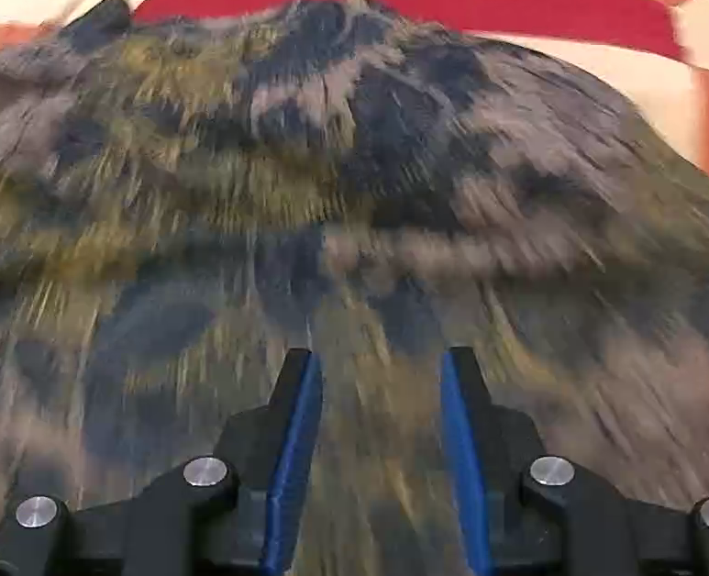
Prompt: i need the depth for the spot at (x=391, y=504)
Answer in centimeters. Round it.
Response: Roughly 16 centimeters.

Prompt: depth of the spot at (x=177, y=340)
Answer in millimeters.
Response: The spot at (x=177, y=340) sits about 196 millimeters away.

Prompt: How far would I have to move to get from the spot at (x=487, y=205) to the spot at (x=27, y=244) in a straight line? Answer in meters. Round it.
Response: My estimate is 0.20 meters.

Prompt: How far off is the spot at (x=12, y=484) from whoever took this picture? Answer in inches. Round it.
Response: About 7 inches from the camera.

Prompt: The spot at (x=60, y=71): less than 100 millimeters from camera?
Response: No

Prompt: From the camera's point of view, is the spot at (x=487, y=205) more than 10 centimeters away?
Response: Yes

